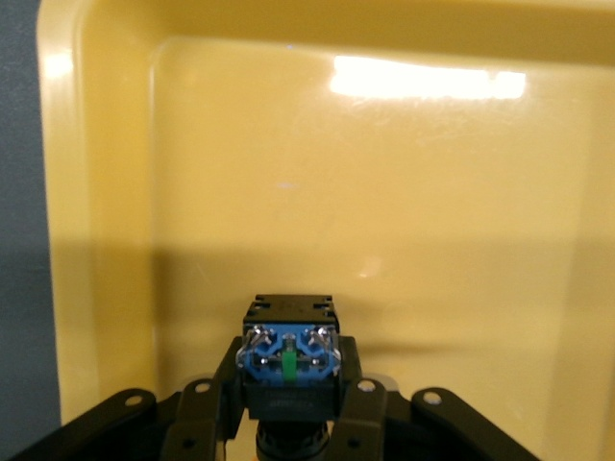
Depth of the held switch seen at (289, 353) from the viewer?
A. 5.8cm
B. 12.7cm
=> B
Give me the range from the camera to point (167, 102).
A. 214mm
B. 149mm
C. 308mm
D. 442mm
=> B
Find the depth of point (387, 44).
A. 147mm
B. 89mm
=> A
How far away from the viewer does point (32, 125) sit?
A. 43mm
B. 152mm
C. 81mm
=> B
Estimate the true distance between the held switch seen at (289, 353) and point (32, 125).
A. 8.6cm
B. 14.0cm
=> B
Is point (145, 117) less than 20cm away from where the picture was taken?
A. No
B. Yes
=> B
